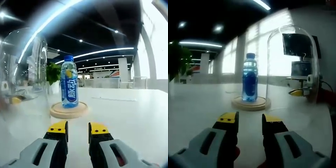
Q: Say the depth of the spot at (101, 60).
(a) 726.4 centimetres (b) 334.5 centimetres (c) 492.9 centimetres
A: (c)
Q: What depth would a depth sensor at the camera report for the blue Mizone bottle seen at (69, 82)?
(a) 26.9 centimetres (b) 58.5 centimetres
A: (a)
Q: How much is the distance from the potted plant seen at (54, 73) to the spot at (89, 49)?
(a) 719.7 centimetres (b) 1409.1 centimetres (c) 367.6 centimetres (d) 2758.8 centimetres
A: (c)
